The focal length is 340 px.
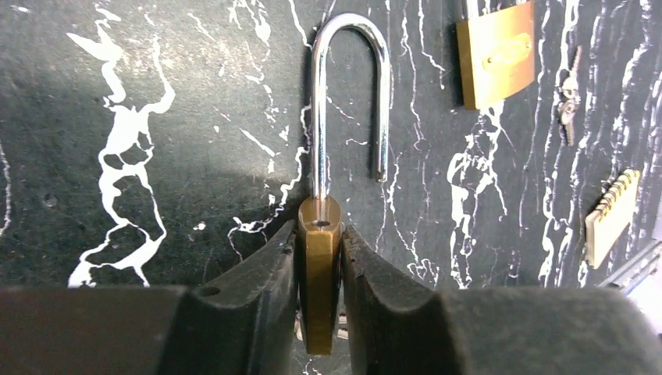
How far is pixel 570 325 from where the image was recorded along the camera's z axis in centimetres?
3.2

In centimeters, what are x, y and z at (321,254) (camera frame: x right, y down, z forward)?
(-0.1, 2.2, 11.8)

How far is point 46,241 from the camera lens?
4.27 inches

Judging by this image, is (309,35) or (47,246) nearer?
(47,246)

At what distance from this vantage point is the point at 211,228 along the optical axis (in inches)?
5.45

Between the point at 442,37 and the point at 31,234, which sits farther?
the point at 442,37

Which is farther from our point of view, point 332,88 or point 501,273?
point 501,273

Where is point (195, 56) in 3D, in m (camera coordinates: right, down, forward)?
(-0.047, -0.049, 0.122)

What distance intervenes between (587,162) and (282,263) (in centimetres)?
37.5

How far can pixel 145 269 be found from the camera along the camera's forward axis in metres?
0.127

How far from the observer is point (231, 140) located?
5.34 inches

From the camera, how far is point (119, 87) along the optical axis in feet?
0.365

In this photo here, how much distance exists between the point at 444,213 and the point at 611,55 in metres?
0.264

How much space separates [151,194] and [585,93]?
1.201ft

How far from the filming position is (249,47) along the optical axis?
0.132 metres

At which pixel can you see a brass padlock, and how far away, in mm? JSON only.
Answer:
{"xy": [320, 305], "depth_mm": 122}

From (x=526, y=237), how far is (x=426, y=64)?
0.200 metres

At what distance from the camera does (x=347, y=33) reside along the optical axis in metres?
0.156
